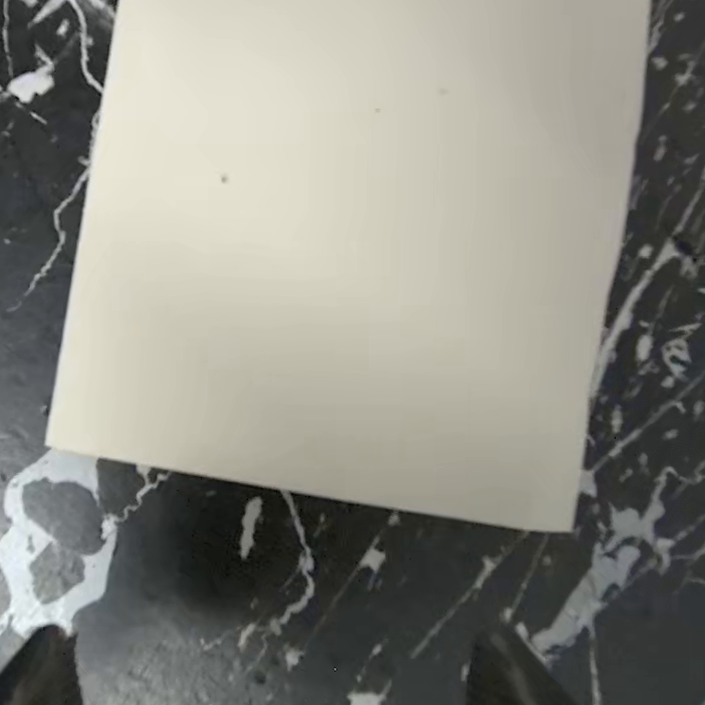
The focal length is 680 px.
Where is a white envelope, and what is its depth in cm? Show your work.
Pixel: (354, 208)
Opposite edges: (110, 54), (633, 142)
Size in the image = √((633 - 110)² + (142 - 54)²) = 530 px
Real size ≈ 10.8 cm
Depth = focal length × real size / size in the image = 680 × 10.8 / 530 = 13.9 cm
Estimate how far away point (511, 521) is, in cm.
13.7
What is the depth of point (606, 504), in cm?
13.9
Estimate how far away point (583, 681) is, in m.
0.138
